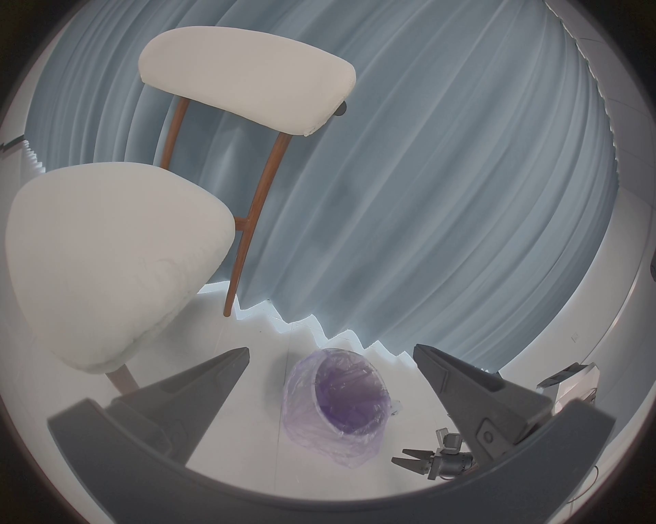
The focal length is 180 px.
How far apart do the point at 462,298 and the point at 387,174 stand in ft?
2.151

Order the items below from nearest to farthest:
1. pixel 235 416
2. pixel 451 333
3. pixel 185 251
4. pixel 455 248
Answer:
pixel 185 251
pixel 235 416
pixel 455 248
pixel 451 333

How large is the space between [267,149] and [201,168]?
23.4 cm

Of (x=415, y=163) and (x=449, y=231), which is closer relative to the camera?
(x=415, y=163)

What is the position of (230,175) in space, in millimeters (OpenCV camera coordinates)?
(-254, -229, 395)

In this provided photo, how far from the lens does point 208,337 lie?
531 millimetres

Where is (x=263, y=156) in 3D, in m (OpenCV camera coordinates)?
(-0.169, -0.280, 0.407)

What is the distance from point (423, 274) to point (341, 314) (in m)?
0.368

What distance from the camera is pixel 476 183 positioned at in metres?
0.471

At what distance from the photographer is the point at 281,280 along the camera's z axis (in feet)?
2.083

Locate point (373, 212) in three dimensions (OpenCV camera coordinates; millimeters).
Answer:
(137, -152, 512)

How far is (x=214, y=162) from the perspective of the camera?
397mm

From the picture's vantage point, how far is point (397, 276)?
0.630 metres

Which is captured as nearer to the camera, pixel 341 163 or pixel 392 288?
pixel 341 163

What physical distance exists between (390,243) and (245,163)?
50.4 centimetres

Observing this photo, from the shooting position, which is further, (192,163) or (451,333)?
(451,333)

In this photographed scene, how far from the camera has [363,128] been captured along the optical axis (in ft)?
1.296

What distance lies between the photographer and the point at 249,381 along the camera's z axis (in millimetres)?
455

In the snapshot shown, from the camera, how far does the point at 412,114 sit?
0.339 meters

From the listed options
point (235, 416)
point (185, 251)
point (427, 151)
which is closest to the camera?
point (185, 251)

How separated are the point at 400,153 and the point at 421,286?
492 mm

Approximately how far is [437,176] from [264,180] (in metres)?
0.493

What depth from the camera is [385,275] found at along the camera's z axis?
0.636 meters
